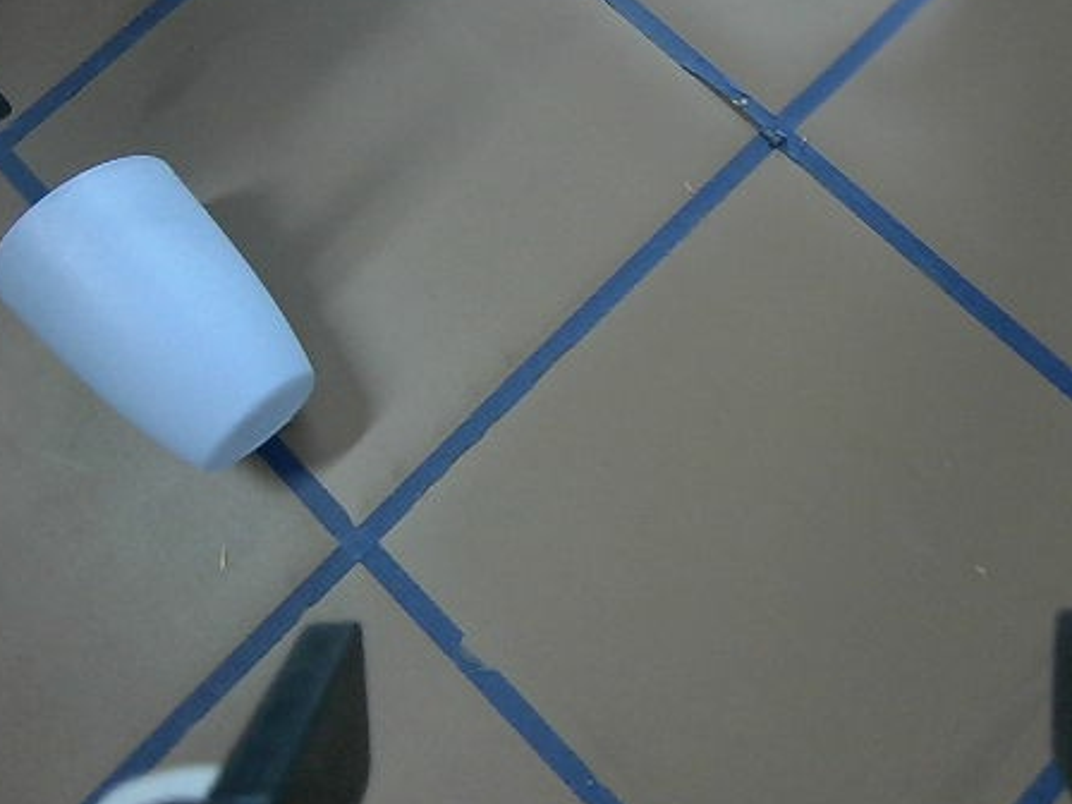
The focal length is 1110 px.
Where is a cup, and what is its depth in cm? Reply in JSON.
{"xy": [118, 266], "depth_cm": 39.2}
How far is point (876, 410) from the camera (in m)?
0.442
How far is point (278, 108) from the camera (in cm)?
48.5
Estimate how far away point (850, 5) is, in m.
0.492
